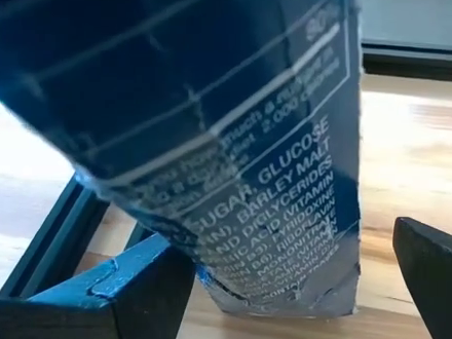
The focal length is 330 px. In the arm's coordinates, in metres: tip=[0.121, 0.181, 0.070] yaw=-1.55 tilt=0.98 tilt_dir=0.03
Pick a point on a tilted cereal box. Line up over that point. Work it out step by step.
Tilted cereal box: pixel (235, 139)
Going straight down, the gripper lands at: (298, 230)
Gap right in the picture ≈ -0.015 m
Gap up in the picture ≈ -0.012 m (as if seen from straight overhead; perspective puts the point's pixel above the landing spot)
Picture right, in the arm's axes = (cos(yaw), sin(yaw)) = (cos(-1.55), sin(-1.55)) = (0.021, -1.000)
Picture up, in the arm's axes = (-sin(yaw), cos(yaw)) = (1.000, 0.021)
Move = gap right × picture right + gap up × picture up = -0.015 × (0.021, -1.000) + (-0.012) × (1.000, 0.021) = (-0.012, 0.015) m
New position = tip + move = (0.121, 0.181) + (-0.012, 0.015) = (0.109, 0.196) m
Length of the move = √((-0.012)² + 0.015²) = 0.019 m
Already lined up (within 0.02 m)? 0.019 < 0.02, so yes
